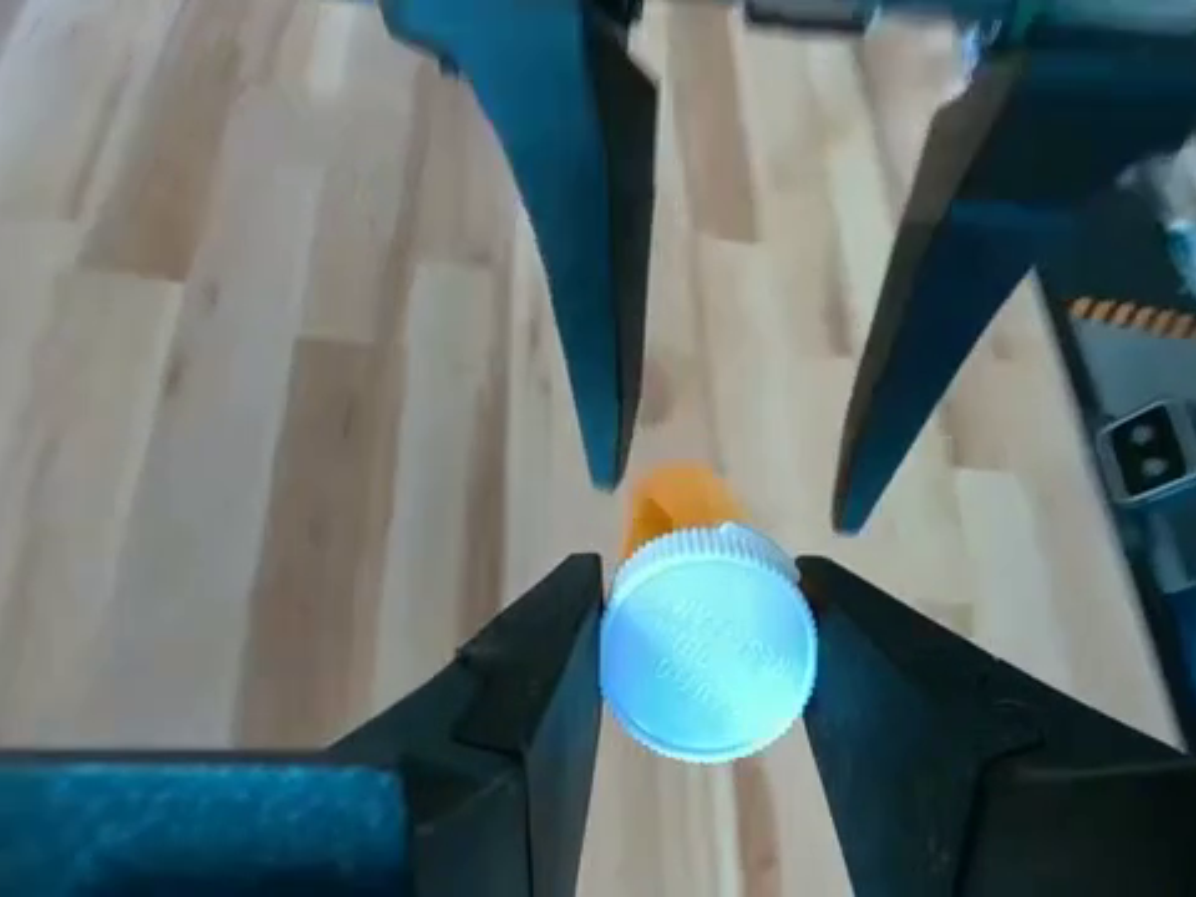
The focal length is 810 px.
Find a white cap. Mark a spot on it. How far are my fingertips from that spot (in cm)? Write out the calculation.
Where the fingertips would meet: pixel (712, 596), depth ~ 11.0 cm
White cap: pixel (708, 631), depth ~ 9.2 cm
Forward = object depth - fingertip depth = 9.2 - 11.0 = -1.8 cm
Right of the fingertips ~ -0.2 cm
Down from the fingertips ~ 0.1 cm
Straight-line distance = sqrt(forward**2 + right**2 + down**2) = sqrt((-1.8)**2 + (-0.2)**2 + 0.1**2) = 1.8 cm
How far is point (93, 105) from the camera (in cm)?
34.8
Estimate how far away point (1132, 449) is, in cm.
41.6
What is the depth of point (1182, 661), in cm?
40.4
